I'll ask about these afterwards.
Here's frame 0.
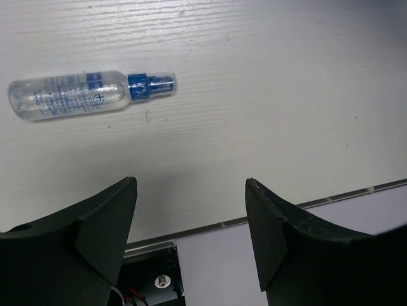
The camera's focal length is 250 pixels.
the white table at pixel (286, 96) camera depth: 27 centimeters
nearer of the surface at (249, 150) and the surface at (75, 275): The surface at (75, 275)
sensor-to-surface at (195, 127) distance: 26 centimeters
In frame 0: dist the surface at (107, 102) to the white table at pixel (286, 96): 18 centimeters
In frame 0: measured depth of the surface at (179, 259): 30 centimeters
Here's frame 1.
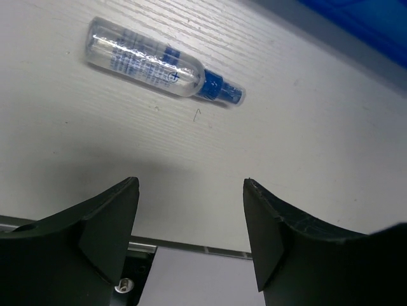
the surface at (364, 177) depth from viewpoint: 32 centimeters
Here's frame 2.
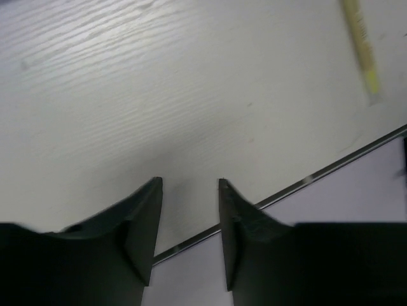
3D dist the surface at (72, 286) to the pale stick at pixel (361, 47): 30 centimeters
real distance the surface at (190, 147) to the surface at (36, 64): 14 centimeters
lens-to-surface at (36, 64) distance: 19 centimeters
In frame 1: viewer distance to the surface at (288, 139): 27 centimeters
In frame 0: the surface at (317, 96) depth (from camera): 28 centimeters
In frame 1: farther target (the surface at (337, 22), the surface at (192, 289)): The surface at (192, 289)
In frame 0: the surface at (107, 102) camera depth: 21 centimeters
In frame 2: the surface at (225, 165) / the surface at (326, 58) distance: 14 centimeters
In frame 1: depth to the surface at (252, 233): 12 centimeters
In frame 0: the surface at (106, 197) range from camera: 11 centimeters
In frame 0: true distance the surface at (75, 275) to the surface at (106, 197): 4 centimeters
